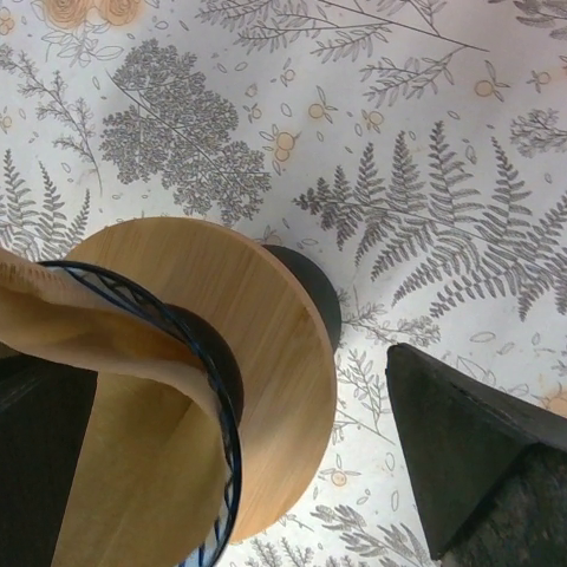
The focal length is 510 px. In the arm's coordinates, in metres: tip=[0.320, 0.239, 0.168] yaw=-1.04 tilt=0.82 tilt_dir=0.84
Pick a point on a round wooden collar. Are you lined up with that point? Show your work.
Round wooden collar: at (212, 274)
Spot straight below the gripper: (258, 340)
Error right in the image ≈ -0.016 m
Error up in the image ≈ 0.021 m
Image right, in the arm's axes = (cos(yaw), sin(yaw)) = (cos(-1.04), sin(-1.04)) = (0.506, -0.862)
Image up, in the arm's axes = (-sin(yaw), cos(yaw)) = (0.862, 0.506)
Move = error right × image right + error up × image up = -0.016 × (0.506, -0.862) + 0.021 × (0.862, 0.506) = (0.010, 0.024) m
New position = tip + move = (0.320, 0.239) + (0.010, 0.024) = (0.330, 0.263) m
Distance to move = √(0.010² + 0.024²) = 0.026 m
Lined up (within 0.02 m)? 0.026 ≥ 0.02, so no
